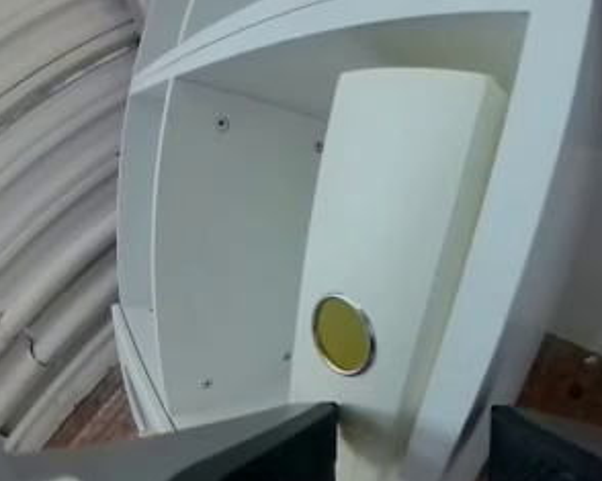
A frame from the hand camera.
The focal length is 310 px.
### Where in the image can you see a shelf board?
(543, 207)

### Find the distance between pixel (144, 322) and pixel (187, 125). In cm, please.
Best guess: 40.8 cm.

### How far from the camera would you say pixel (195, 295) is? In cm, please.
I'd say 35.8 cm.

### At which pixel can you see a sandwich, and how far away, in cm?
I don't see a sandwich.

